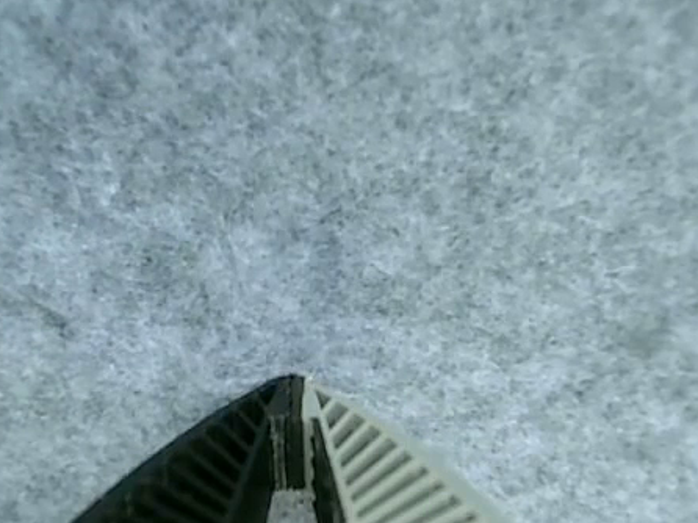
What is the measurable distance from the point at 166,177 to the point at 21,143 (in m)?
0.024

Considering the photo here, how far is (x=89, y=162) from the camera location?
118mm

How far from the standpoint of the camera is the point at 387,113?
0.118 meters

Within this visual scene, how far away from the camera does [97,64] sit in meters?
0.113

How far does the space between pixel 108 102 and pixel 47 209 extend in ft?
0.072

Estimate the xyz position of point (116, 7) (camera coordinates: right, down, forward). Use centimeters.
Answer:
(-3.6, -3.9, 11.0)

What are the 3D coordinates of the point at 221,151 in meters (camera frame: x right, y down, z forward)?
(-0.021, -0.019, 0.119)

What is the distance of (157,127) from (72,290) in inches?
1.33

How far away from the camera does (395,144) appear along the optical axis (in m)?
0.119

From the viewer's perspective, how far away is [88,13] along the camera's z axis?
0.360 feet

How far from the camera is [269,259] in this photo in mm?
126

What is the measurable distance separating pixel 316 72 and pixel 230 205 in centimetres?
2.7

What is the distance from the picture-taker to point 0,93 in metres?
0.114

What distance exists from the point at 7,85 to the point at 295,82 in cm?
4.6

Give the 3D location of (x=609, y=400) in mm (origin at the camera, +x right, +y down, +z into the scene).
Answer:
(51, 27, 141)

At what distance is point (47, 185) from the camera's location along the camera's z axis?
11.9cm

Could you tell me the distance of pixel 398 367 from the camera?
0.443 ft
